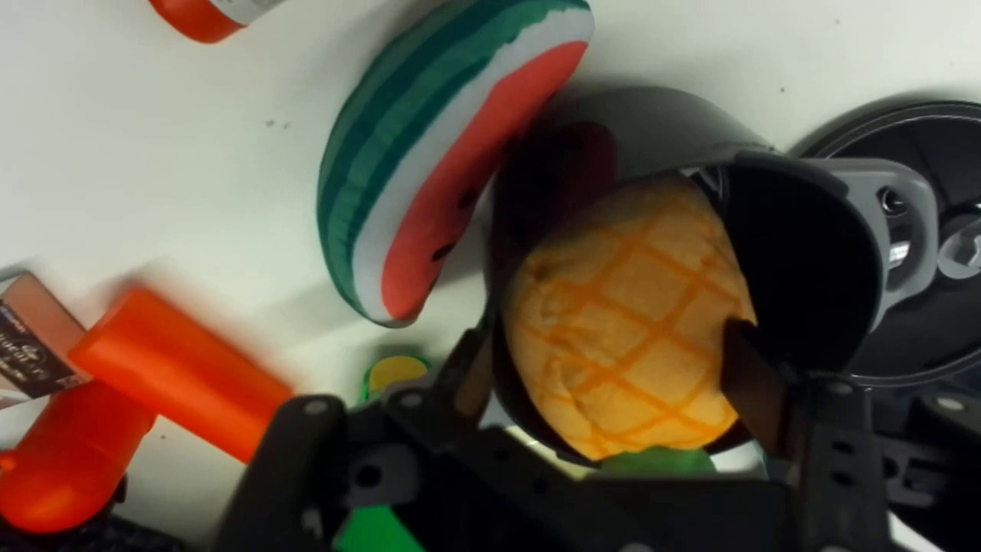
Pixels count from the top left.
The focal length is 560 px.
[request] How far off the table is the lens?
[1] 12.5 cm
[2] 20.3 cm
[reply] 2
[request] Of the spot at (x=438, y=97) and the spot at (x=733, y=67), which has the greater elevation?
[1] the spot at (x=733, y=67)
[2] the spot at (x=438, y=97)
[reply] 2
